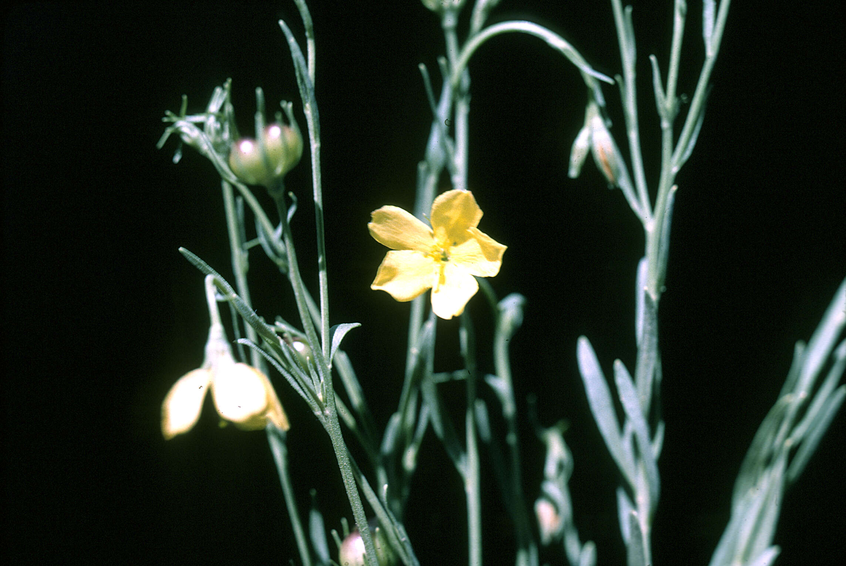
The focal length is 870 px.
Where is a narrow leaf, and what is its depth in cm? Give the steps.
Position in the image: (638, 427)
Edges: (617, 359), (657, 503)
Span in the image = sqrt((657 - 617)^2 + (503 - 359)^2) = 149 px
Real span ≈ 2.1 cm
Depth = focal length * real span / span in the image = 870 * 2.1 / 149 = 12.3 cm
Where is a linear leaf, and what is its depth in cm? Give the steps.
Position in the image: (601, 405)
Edges: (580, 336), (630, 485)
Span in the image = sqrt((630 - 580)^2 + (485 - 336)^2) = 157 px
Real span ≈ 2.3 cm
Depth = focal length * real span / span in the image = 870 * 2.3 / 157 = 12.7 cm
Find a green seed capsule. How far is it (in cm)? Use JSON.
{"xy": [268, 158], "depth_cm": 10.6}
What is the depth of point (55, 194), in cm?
16.1
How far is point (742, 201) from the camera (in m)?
0.171
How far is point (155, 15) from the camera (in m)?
0.159
